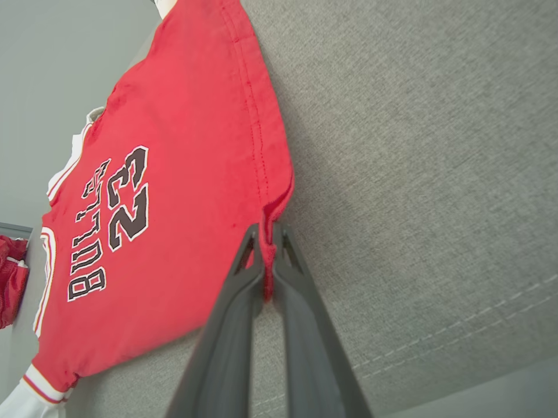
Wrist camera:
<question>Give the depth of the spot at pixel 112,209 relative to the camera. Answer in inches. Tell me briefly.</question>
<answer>The spot at pixel 112,209 has a depth from the camera of 10.7 inches.</answer>
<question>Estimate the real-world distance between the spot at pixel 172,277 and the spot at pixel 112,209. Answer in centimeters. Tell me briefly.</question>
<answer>Straight-line distance, the spot at pixel 172,277 to the spot at pixel 112,209: 13.1 centimeters.</answer>
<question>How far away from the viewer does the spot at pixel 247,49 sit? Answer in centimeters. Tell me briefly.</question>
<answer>From the lens, the spot at pixel 247,49 is about 18.6 centimeters away.</answer>
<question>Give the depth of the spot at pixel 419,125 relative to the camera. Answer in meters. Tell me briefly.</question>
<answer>The spot at pixel 419,125 is at a depth of 0.132 meters.</answer>
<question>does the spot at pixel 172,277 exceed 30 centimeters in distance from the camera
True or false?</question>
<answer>False.</answer>
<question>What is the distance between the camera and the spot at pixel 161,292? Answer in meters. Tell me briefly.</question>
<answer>The range from the camera to the spot at pixel 161,292 is 0.195 meters.</answer>
